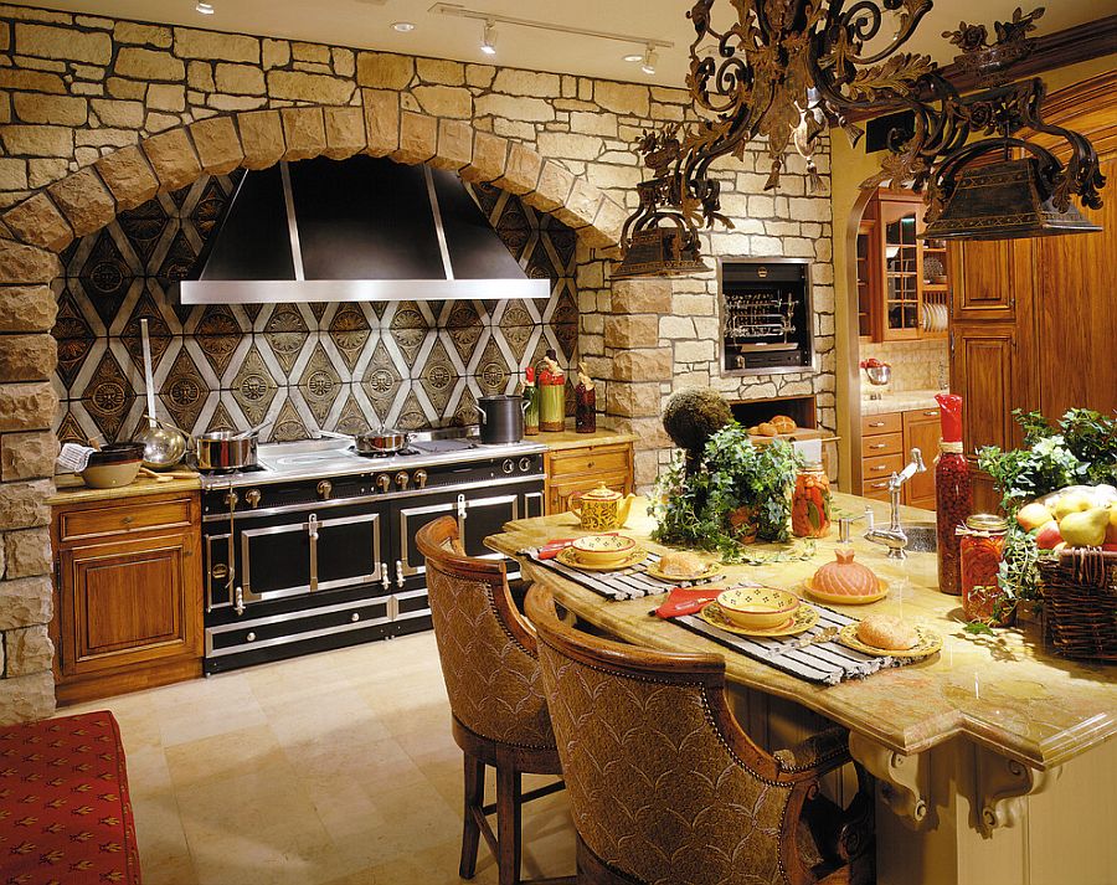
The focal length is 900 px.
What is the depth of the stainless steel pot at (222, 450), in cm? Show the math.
Opposite edges: (195, 453), (257, 449)
Real span ≈ 32.2 cm
Span in the image = sqrt((257 - 195)^2 + (453 - 449)^2) = 62 px
Distance = focal length * real span / span in the image = 900 * 32.2 / 62 = 467.4 cm
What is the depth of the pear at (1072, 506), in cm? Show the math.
Opposite edges: (1052, 513), (1089, 498)
Real span ≈ 9.2 cm
Span in the image = sqrt((1089 - 1052)^2 + (513 - 498)^2) = 40 px
Distance = focal length * real span / span in the image = 900 * 9.2 / 40 = 207.0 cm
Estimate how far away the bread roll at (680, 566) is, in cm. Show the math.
Opposite edges: (658, 564), (706, 564)
Real span ≈ 14.3 cm
Span in the image = 706 - 658 = 48 px
Distance = focal length * real span / span in the image = 900 * 14.3 / 48 = 268.1 cm
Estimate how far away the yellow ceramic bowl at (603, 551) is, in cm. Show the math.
Opposite edges: (570, 549), (636, 546)
Real span ≈ 20.7 cm
Span in the image = sqrt((636 - 570)^2 + (549 - 546)^2) = 66 px
Distance = focal length * real span / span in the image = 900 * 20.7 / 66 = 282.3 cm
